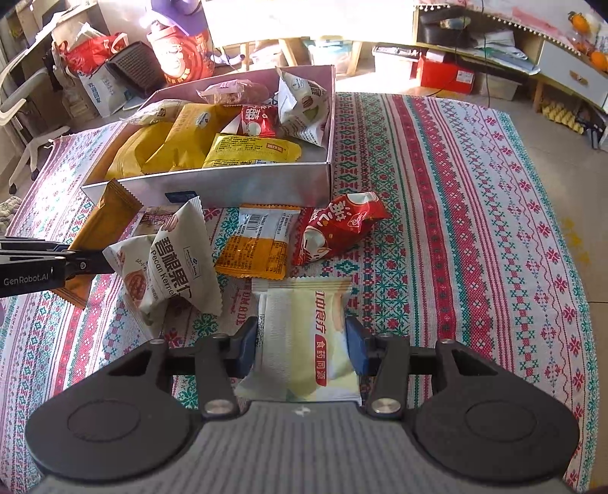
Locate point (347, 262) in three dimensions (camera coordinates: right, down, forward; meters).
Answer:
(0.033, 0.003, 0.199)

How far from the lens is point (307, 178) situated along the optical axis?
198mm

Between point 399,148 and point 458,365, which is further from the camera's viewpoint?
point 399,148

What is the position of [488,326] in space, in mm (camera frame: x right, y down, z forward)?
(129, 47, 161)

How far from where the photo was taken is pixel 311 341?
0.440ft

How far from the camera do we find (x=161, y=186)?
0.21 metres

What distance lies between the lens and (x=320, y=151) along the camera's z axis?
257 mm

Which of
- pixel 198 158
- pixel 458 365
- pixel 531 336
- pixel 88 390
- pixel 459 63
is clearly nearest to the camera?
pixel 88 390

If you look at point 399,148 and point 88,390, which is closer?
point 88,390

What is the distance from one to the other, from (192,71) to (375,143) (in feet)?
4.04

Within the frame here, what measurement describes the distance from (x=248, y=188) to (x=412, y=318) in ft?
0.50

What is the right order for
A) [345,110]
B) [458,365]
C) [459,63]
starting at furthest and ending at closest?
[459,63], [345,110], [458,365]

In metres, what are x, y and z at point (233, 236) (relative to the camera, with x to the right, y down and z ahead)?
(-0.050, -0.016, 0.202)

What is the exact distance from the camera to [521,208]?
0.21m

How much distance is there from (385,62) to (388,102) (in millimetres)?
869

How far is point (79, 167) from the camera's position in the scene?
0.32m

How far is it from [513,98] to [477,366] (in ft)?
4.68

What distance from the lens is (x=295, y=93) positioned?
226 mm

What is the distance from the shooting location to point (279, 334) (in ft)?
0.44

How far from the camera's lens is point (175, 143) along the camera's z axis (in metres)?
0.23

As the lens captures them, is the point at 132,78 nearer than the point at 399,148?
No

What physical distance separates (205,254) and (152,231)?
0.07 metres

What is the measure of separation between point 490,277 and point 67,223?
45.3cm
